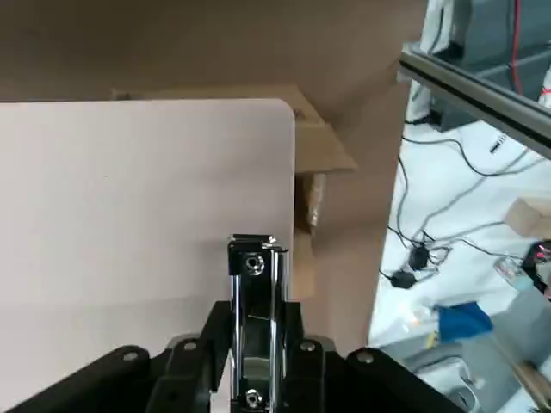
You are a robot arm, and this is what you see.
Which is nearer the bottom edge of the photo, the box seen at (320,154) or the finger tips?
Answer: The finger tips are nearer the bottom of the photo than the box seen at (320,154).
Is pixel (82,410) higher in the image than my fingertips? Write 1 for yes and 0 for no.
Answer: 0.
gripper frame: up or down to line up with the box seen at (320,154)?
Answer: Move up.
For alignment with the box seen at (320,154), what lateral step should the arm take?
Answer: Maybe 0.061 metres to the right.
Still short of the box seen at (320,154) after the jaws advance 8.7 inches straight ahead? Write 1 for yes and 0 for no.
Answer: 1
